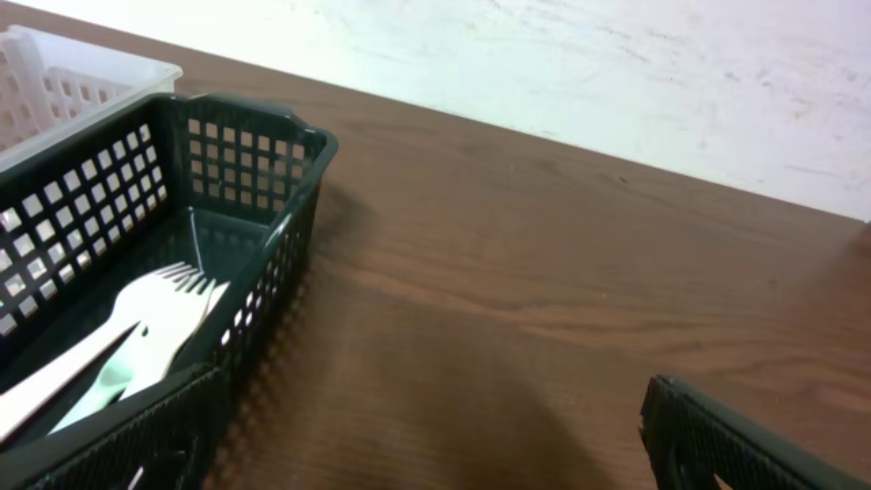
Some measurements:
Work out how far the gripper fingertips are from the black basket near (183, 184). Answer: around 29.2 cm
How far is it, along the gripper's heading, from the fingertips to the white utensil near (29, 395)? Answer: around 7.9 cm
Please say if the white utensil near (29, 395) is on the left or right of the tool. Answer: left
